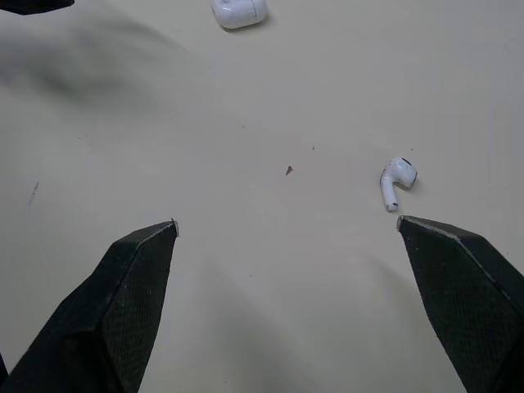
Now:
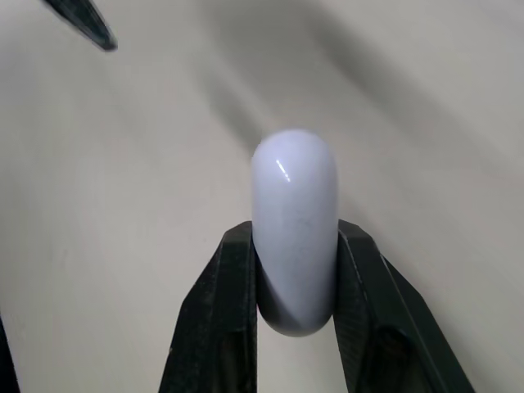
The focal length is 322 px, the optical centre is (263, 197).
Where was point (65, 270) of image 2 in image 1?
[38, 217]
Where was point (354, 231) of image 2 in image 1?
on the gripper
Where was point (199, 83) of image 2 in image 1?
[181, 59]
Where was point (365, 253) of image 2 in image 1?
on the gripper
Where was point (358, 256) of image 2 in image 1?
on the gripper
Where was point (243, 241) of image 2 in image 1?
on the gripper
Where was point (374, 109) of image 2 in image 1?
[338, 61]
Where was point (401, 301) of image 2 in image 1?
on the gripper
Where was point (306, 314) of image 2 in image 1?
moved
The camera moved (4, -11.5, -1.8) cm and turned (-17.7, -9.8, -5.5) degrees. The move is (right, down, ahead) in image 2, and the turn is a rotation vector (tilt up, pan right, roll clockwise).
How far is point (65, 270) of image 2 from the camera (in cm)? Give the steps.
Match in image 1: (38, 217)
Lens distortion: small
With the camera's turn undone = (38, 217) rotated by (17.7, 9.8, 5.5) degrees = (109, 101)
Shift in y = 101 - 270 = -169 px
Pixels from centre = 101 - 197 = -96 px
Depth = (focal length * move down - pixels from centre * move ahead) / shift = (322 * (-11.5) - (-96) * (-1.8)) / (-169) = (-3703 - 172.8) / (-169) = -3875.8 / (-169) = 22.9 cm
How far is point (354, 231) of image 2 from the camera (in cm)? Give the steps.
Match in image 1: it moves with the camera, so can't triangulate
Depth: about 8.0 cm
